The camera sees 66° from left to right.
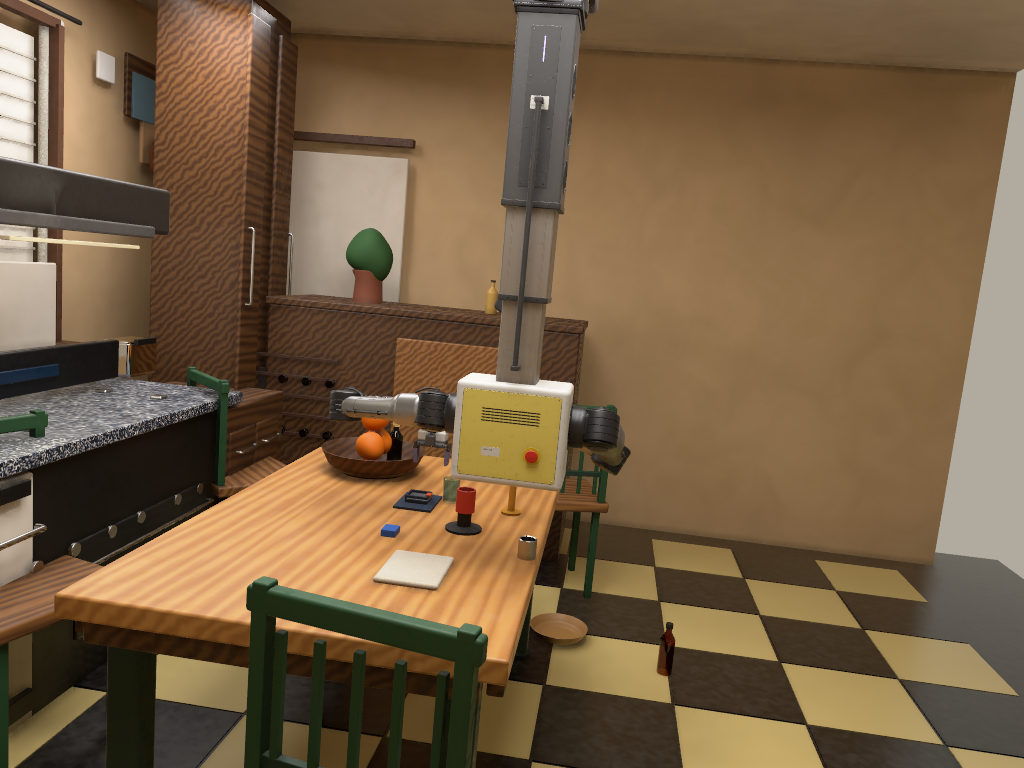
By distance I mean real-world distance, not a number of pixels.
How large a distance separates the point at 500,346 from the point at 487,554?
2.056ft

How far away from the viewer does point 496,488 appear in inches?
117.54

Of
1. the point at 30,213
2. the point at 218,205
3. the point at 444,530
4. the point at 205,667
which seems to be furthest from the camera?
the point at 218,205

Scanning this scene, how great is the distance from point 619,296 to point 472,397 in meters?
3.121

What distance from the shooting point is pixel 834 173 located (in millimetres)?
4773

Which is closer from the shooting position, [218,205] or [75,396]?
[75,396]

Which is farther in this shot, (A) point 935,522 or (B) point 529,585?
(A) point 935,522

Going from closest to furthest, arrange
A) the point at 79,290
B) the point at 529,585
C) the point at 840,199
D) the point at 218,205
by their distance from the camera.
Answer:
the point at 529,585 < the point at 218,205 < the point at 79,290 < the point at 840,199

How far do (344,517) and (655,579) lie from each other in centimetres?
235.1

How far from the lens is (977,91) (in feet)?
15.137

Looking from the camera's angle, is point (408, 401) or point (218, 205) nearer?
point (408, 401)

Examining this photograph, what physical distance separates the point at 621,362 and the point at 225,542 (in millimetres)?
3313

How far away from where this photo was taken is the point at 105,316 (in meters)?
4.735

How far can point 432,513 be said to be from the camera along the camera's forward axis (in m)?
2.614

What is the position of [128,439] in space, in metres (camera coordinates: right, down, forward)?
(-1.445, 0.209, 2.968)

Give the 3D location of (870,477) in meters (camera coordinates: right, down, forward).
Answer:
(2.263, 0.590, 4.972)

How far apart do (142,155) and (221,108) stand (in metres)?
1.030

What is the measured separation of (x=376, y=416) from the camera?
7.609ft

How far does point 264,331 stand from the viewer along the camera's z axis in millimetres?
4559

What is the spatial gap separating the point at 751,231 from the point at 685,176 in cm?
53.2

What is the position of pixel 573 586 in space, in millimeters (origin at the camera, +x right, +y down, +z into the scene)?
(321, 1058, 4113)

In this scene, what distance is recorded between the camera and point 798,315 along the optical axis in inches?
193.12

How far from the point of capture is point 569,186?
4.989 meters
